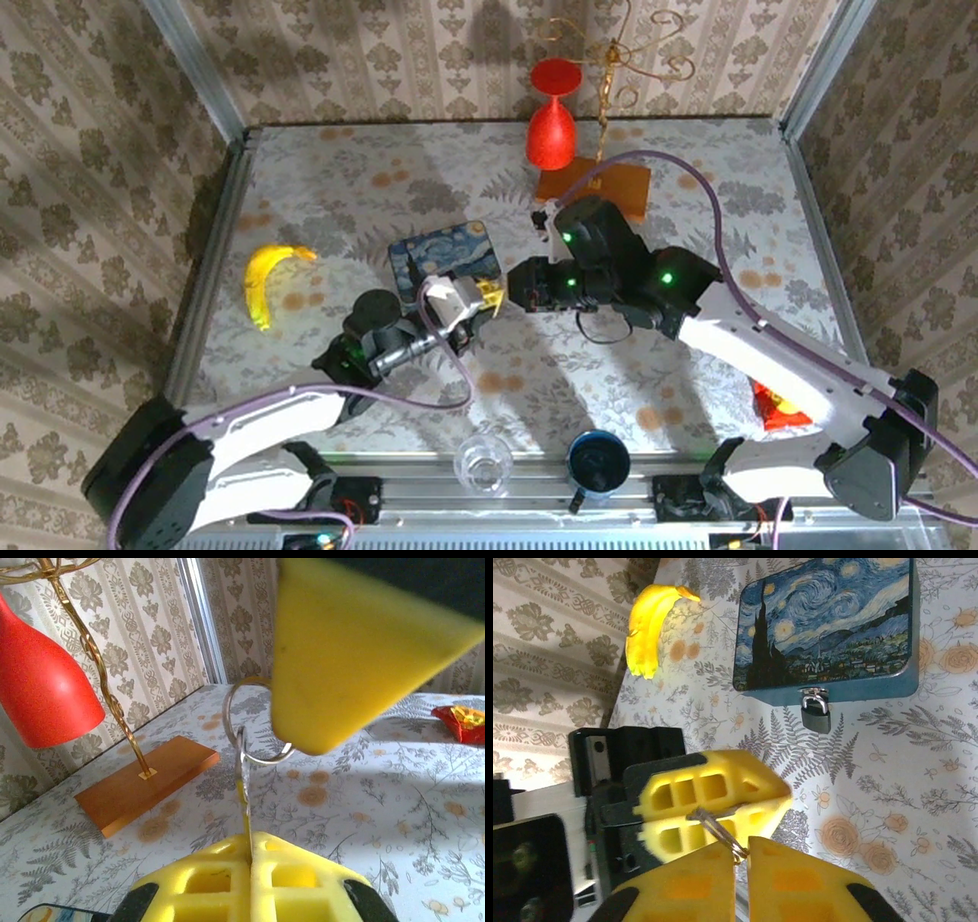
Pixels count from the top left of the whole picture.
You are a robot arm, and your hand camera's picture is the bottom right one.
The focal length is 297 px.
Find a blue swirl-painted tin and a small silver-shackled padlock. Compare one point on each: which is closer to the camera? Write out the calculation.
Blue swirl-painted tin: pixel (826, 627), depth ~ 26.9 cm
Small silver-shackled padlock: pixel (816, 712), depth ~ 31.5 cm
Compare the depths: 26.9 < 31.5
Closer to the camera: blue swirl-painted tin
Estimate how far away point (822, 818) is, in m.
0.321
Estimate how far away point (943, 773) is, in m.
0.262
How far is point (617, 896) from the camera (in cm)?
6.1
